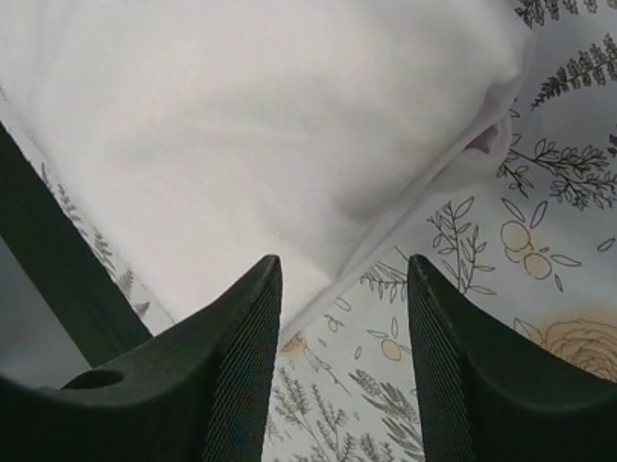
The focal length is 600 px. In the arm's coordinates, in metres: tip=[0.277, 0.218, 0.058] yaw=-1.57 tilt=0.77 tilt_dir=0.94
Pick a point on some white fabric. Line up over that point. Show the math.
White fabric: at (303, 43)
Spot straight below the gripper: (436, 202)
Error right in the picture ≈ -0.024 m
Error up in the picture ≈ 0.050 m
Picture right, in the arm's axes = (cos(yaw), sin(yaw)) = (cos(-1.57), sin(-1.57)) = (0.001, -1.000)
Picture up, in the arm's axes = (-sin(yaw), cos(yaw)) = (1.000, 0.001)
Move = error right · picture right + error up · picture up = -0.024 · (0.001, -1.000) + 0.050 · (1.000, 0.001) = (0.050, 0.024) m
Goal = tip + move = (0.277, 0.218) + (0.050, 0.024) = (0.327, 0.242) m
Length of the move = √(0.050² + 0.024²) = 0.055 m
Lined up before the move (within 0.02 m)? 0.055 ≥ 0.02, so no
